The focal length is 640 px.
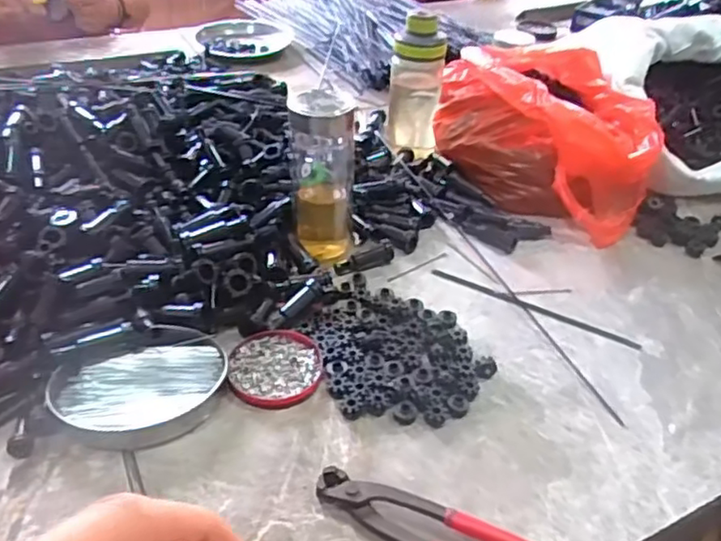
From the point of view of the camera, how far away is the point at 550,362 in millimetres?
586

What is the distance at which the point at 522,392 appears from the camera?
558mm

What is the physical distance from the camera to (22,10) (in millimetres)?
1134

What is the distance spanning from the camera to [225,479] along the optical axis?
1.568ft

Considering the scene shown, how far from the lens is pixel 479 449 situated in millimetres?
507

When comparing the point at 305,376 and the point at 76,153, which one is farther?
the point at 76,153

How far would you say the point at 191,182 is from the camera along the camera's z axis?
0.76 metres

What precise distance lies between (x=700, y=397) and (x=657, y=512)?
0.14 meters

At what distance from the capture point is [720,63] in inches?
36.13

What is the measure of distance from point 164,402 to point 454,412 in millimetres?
234

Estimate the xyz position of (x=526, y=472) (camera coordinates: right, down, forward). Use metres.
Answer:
(0.127, 0.155, 0.492)

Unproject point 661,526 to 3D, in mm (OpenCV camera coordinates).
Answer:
(217, 184, 462)

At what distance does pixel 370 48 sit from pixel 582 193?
50.3 cm

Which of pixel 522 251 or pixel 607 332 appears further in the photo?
pixel 522 251

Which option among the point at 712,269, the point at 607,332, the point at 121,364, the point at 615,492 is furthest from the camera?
the point at 712,269

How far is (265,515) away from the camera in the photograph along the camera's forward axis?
0.46m

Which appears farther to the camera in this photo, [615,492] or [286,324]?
[286,324]

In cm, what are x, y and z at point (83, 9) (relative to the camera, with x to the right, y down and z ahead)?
(-53.0, -49.9, 122.7)

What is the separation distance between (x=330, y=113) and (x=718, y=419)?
0.43 metres

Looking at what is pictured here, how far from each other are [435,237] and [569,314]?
17.6cm

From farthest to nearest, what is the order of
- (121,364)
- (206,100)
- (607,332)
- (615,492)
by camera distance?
(206,100) → (607,332) → (121,364) → (615,492)

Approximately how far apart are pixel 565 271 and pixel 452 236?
13.0 cm

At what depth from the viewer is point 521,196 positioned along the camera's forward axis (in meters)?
0.76
